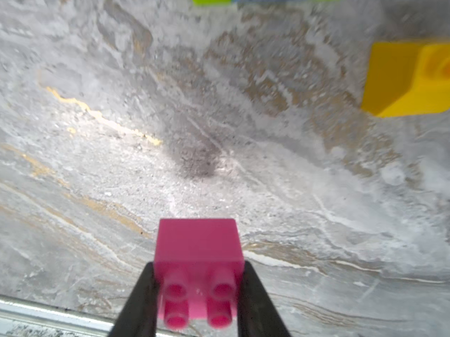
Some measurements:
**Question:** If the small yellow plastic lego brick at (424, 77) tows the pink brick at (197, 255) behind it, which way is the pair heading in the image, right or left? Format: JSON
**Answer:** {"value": "right"}

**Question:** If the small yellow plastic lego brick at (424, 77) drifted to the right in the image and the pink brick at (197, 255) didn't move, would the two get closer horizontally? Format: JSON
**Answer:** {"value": "no"}

